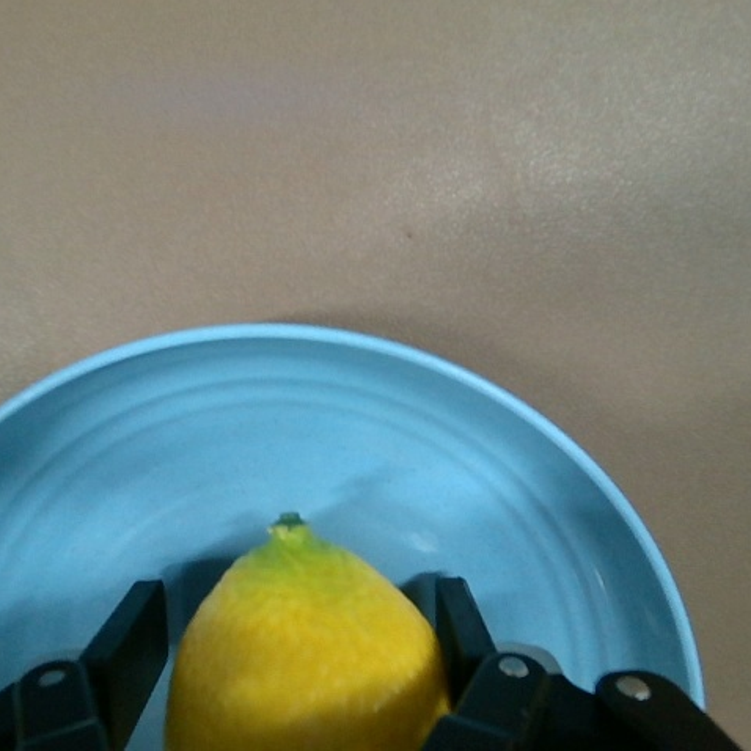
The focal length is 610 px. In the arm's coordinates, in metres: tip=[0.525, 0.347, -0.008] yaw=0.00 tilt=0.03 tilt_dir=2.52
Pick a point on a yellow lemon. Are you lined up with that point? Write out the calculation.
Yellow lemon: at (307, 657)
Going straight down, the gripper lands at: (301, 597)
Offset right in the image ≈ 0.006 m
Offset up in the image ≈ 0.013 m (measured in the arm's xy plane; from this camera angle, the point appears below the landing spot)
Image right, in the arm's axes = (cos(yaw), sin(yaw)) = (cos(0.00), sin(0.00)) = (1.000, 0.000)
Image up, in the arm's axes = (-sin(yaw), cos(yaw)) = (0.000, 1.000)
Move = offset right × image right + offset up × image up = 0.006 × (1.000, 0.000) + 0.013 × (0.000, 1.000) = (0.006, 0.013) m
Target = tip + move = (0.525, 0.347) + (0.006, 0.013) = (0.531, 0.360) m
Length of the move = √(0.006² + 0.013²) = 0.014 m
Lined up (within 0.02 m)? 0.014 < 0.02, so yes
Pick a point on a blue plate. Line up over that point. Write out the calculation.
Blue plate: at (307, 421)
Going straight down, the gripper lands at: (301, 597)
Offset right in the image ≈ 0.004 m
Offset up in the image ≈ 0.050 m
Image right, in the arm's axes = (cos(yaw), sin(yaw)) = (cos(0.00), sin(0.00)) = (1.000, 0.000)
Image up, in the arm's axes = (-sin(yaw), cos(yaw)) = (0.000, 1.000)
Move = offset right × image right + offset up × image up = 0.004 × (1.000, 0.000) + 0.050 × (0.000, 1.000) = (0.004, 0.050) m
Target = tip + move = (0.525, 0.347) + (0.004, 0.050) = (0.529, 0.397) m
Length of the move = √(0.004² + 0.050²) = 0.050 m
Lined up to begin with (within 0.02 m)? 0.050 ≥ 0.02, so no
